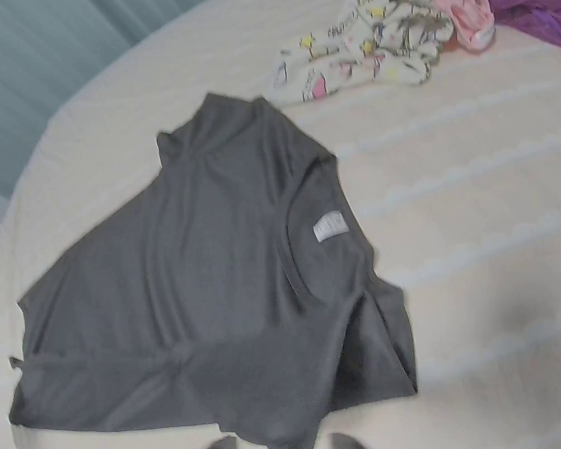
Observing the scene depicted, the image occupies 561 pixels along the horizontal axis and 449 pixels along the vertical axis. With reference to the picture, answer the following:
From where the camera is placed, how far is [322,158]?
0.30 metres

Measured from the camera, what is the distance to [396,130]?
0.985 feet

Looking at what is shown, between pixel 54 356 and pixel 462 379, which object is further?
pixel 54 356

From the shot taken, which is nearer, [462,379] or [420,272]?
[462,379]

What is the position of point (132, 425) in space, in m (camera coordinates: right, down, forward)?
(-0.159, 0.205, 0.236)

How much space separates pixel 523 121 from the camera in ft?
0.81

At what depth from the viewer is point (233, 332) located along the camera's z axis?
247 mm

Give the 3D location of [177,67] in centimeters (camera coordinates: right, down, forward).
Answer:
(-24.6, -39.2, 66.8)

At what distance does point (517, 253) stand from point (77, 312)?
1.726 ft

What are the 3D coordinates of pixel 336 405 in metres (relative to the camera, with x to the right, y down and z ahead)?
(0.043, 0.131, 0.184)

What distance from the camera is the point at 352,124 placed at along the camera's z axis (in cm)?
32.6

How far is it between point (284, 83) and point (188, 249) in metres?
0.24

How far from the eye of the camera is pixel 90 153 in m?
0.64

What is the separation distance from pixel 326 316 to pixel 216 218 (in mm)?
176

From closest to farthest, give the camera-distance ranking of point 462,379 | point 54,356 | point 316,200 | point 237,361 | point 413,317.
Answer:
point 462,379 → point 413,317 → point 237,361 → point 316,200 → point 54,356

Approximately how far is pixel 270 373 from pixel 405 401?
0.11 meters

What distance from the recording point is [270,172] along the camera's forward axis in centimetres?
32.0

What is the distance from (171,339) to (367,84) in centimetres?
37.9

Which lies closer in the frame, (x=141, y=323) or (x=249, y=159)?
(x=141, y=323)

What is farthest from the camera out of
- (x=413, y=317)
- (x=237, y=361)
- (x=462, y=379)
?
(x=237, y=361)

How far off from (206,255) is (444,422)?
10.58 inches

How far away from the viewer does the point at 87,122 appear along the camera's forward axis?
0.80 meters

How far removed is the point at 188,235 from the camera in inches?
13.19
